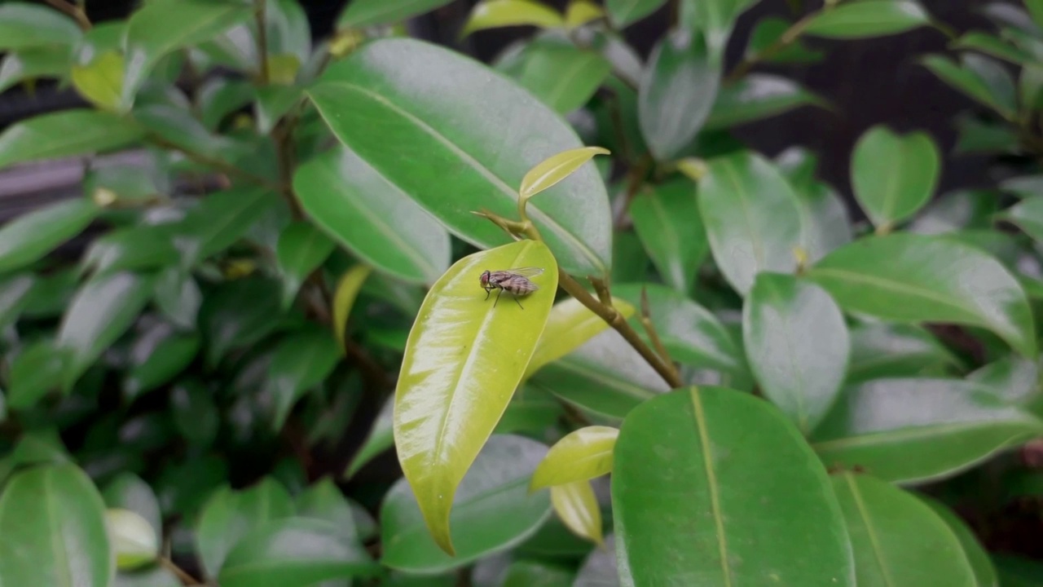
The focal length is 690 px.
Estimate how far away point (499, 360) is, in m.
0.078
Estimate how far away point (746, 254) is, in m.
0.140
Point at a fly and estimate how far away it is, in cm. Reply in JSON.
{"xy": [510, 282], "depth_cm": 8.2}
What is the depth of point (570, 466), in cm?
9.8
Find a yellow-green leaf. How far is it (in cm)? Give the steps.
Pixel: (465, 372)
Edge pixels: (424, 523), (512, 244)
Apparent span = sqrt((512 - 424)^2 + (523 - 244)^2) = 293 px
True span ≈ 3.3 cm
Distance = focal length * true span / apparent span = 690 * 3.3 / 293 = 7.8 cm
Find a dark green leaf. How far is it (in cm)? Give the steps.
Pixel: (463, 153)
Edge pixels: (334, 63), (609, 240)
Apparent span = sqrt((609 - 334)^2 + (240 - 63)^2) = 327 px
True span ≈ 4.8 cm
Distance = focal length * true span / apparent span = 690 * 4.8 / 327 = 10.1 cm
